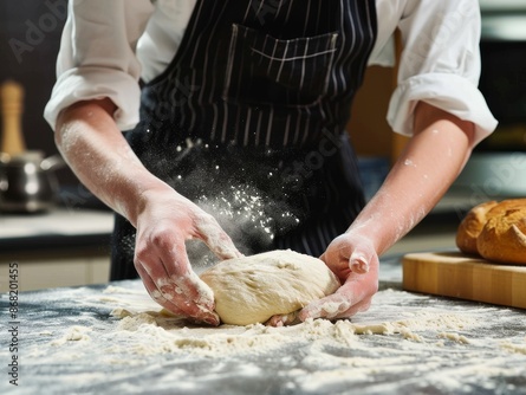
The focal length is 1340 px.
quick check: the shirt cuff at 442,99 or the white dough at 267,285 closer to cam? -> the white dough
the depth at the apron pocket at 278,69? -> 203.0 cm
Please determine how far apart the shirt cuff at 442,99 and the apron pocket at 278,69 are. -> 25.4 cm
